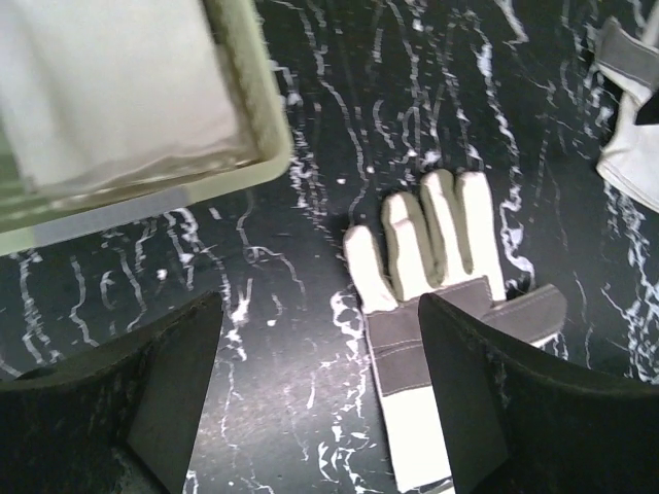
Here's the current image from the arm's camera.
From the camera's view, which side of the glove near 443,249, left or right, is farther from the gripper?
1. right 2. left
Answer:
1.
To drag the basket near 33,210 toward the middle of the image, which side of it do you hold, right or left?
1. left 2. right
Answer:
2.
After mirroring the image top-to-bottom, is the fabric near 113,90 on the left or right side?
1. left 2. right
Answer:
1.
